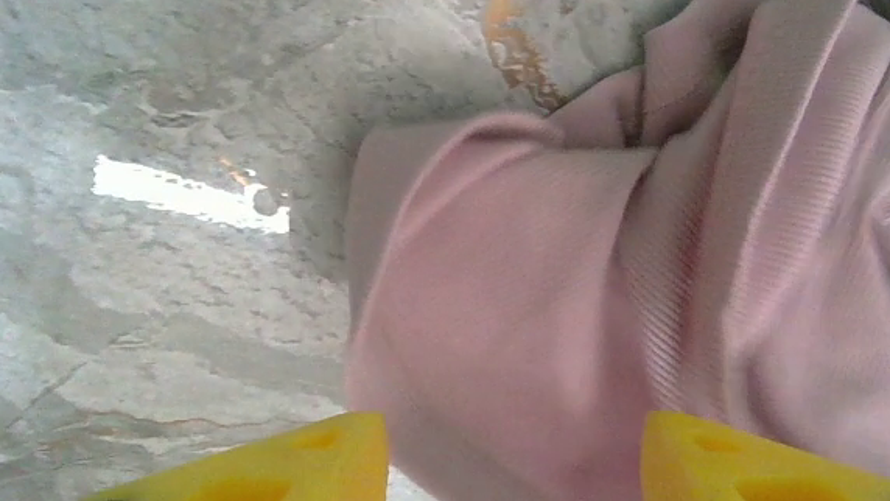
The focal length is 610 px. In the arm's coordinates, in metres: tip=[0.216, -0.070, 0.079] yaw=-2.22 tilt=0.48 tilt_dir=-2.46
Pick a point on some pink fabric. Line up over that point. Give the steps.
Pink fabric: at (741, 237)
Where the gripper would land: (402, 262)
Offset right in the picture ≈ 0.062 m
Offset up in the picture ≈ 0.008 m
Picture right, in the arm's axes = (cos(yaw), sin(yaw)) = (cos(-2.22), sin(-2.22)) = (-0.605, -0.797)
Picture up, in the arm's axes = (-sin(yaw), cos(yaw)) = (0.797, -0.605)
Move = offset right * picture right + offset up * picture up = 0.062 * (-0.605, -0.797) + 0.008 * (0.797, -0.605) = (-0.031, -0.054) m
New position = tip + move = (0.216, -0.070) + (-0.031, -0.054) = (0.185, -0.124) m
Length of the move = sqrt((-0.031)^2 + (-0.054)^2) = 0.062 m
Lined up before moving (within 0.02 m)? 0.062 >= 0.02, so no
